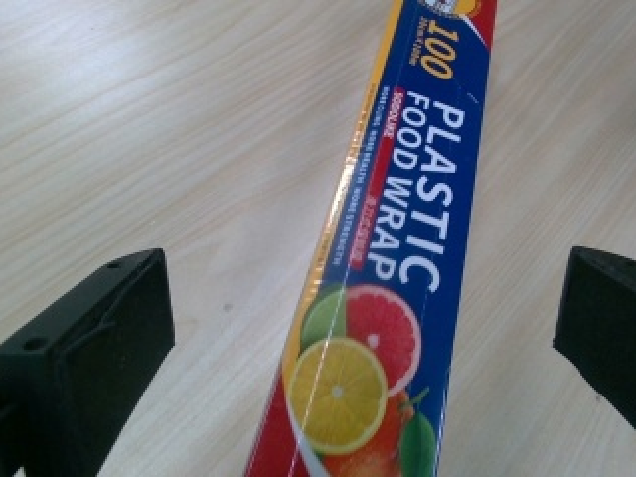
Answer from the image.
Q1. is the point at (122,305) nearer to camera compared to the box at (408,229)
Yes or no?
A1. Yes

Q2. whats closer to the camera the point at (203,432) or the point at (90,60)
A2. point at (203,432)

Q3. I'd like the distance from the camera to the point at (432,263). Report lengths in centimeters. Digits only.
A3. 15

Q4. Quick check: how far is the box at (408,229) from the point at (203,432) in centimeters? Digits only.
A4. 11

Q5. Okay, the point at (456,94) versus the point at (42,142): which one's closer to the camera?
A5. point at (456,94)

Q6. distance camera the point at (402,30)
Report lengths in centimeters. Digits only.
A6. 19

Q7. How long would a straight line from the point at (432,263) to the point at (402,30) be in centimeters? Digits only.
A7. 11

